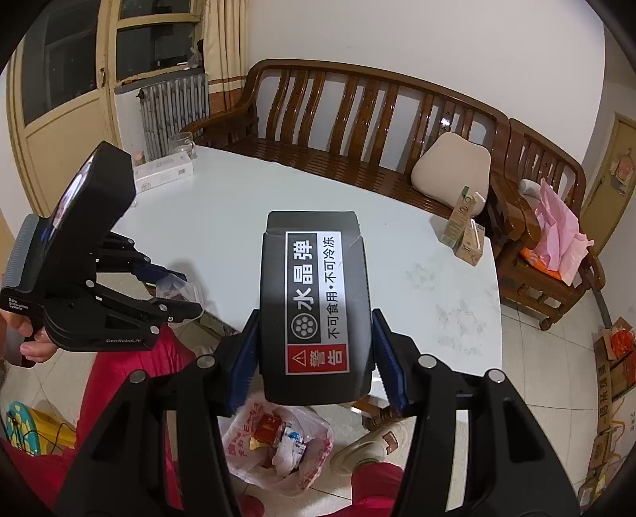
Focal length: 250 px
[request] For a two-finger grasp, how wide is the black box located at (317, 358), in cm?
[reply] 4.6
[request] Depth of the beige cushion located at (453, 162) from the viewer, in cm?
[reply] 100.7
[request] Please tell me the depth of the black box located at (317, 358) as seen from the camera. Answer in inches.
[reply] 3.6
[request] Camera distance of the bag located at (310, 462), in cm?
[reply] 45.2
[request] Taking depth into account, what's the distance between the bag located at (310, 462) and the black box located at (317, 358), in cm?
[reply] 59.9
